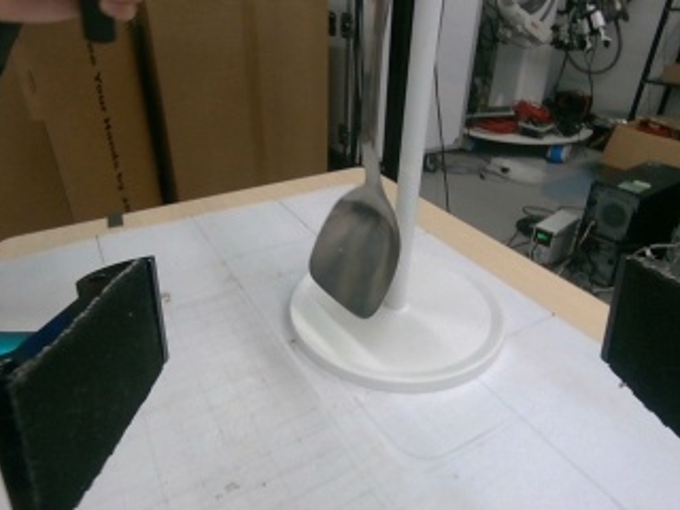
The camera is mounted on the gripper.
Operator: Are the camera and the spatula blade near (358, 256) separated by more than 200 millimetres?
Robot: Yes.
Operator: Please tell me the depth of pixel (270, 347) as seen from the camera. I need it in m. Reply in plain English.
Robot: In camera coordinates, pixel (270, 347) has a depth of 0.416 metres.
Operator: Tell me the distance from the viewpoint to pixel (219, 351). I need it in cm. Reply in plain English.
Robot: Pixel (219, 351) appears at a camera distance of 40.9 centimetres.
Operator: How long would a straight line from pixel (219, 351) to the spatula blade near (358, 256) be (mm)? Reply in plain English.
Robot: The distance separating pixel (219, 351) and the spatula blade near (358, 256) is roughly 153 millimetres.
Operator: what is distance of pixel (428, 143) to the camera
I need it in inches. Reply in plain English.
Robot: The distance from the camera to pixel (428, 143) is 104.4 inches.
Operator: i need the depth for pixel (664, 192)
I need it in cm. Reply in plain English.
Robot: Looking through the camera, pixel (664, 192) is about 156.6 centimetres away.
